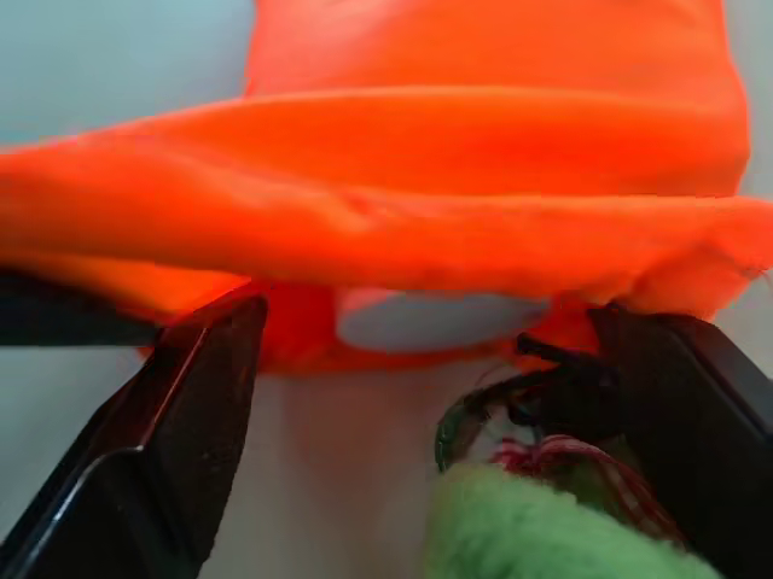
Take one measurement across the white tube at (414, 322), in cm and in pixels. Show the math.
True size ≈ 3.8 cm
Endpoints: (336, 322), (532, 322)
Size in the image = 532 − 336 = 196 px
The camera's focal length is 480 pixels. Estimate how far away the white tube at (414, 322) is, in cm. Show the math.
Depth = focal length × true size / size in the image = 480 × 3.8 / 196 = 9.3 cm
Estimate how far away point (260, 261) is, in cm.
6.5
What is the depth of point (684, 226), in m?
0.069
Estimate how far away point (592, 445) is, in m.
0.085
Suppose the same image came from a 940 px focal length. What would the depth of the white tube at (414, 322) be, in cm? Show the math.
Depth = focal length × true size / size in the image = 940 × 3.8 / 196 = 18.2 cm
